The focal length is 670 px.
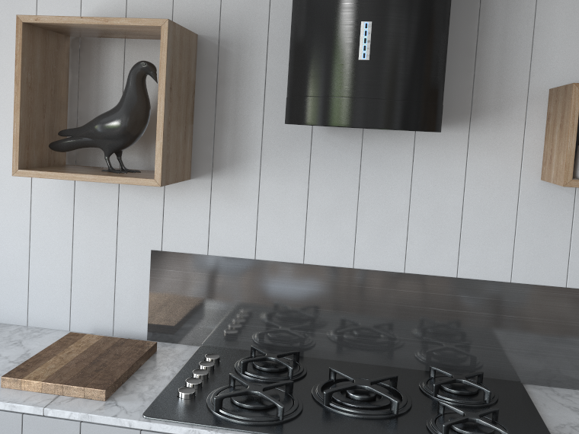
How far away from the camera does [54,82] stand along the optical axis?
80.0 inches

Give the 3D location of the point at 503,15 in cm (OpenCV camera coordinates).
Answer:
(61, -58, 193)

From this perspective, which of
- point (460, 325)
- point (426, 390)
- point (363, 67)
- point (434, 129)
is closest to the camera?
point (363, 67)

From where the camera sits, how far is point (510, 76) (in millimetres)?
1949

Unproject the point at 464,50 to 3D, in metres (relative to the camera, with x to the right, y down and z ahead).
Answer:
(0.50, -0.48, 1.96)

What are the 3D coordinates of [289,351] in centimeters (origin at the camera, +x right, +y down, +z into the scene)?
(0, 42, 214)

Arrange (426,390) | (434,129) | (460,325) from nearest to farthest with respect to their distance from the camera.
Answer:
(434,129)
(426,390)
(460,325)

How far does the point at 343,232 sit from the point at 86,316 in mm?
895

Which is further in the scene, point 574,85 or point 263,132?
point 263,132

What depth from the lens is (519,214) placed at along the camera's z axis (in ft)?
6.54

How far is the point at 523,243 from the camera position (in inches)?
78.8

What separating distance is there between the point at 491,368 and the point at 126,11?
1.57m

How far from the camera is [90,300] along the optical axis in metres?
2.21

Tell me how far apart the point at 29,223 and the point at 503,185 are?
150 cm

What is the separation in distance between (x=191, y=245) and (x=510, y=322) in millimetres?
992

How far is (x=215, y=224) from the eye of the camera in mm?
2120

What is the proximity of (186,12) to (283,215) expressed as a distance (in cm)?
70

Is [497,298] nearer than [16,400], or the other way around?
[16,400]

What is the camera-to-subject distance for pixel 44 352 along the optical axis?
1.94 meters

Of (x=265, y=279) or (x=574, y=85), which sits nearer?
(x=574, y=85)

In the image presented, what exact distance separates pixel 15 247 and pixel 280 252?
0.90 meters

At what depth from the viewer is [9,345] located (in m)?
2.06

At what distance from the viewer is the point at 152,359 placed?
203 centimetres
